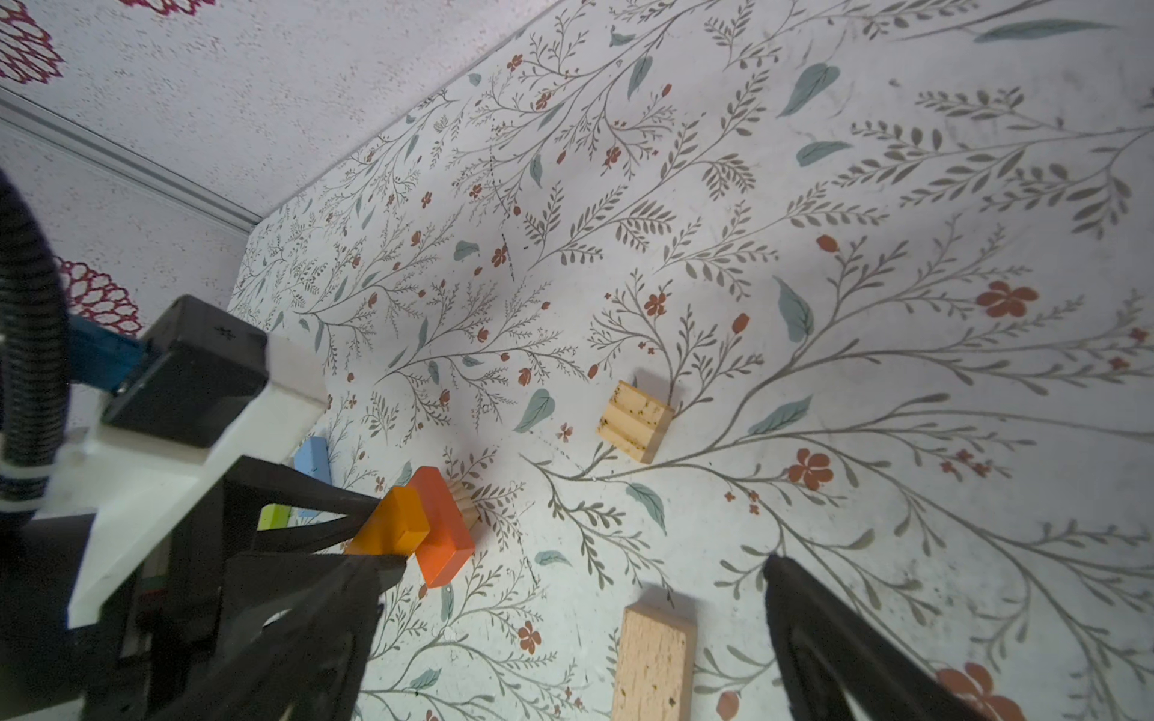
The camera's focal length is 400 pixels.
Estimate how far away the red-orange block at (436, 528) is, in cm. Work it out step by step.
Physical size ≈ 6.2 cm
Endpoints: (415, 473), (454, 575)
Apparent size = √((454 − 415)² + (575 − 473)²) = 109 px
Depth = focal length × physical size / apparent size = 400 × 6.2 / 109 = 22.8 cm
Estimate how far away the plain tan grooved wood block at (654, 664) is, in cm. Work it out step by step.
Physical size ≈ 3.1 cm
Endpoints: (618, 662), (692, 668)
Apparent size = √((692 − 618)² + (668 − 662)²) = 74 px
Depth = focal length × physical size / apparent size = 400 × 3.1 / 74 = 16.8 cm
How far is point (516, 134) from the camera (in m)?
0.348
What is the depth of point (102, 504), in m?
0.116
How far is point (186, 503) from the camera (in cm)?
12.5
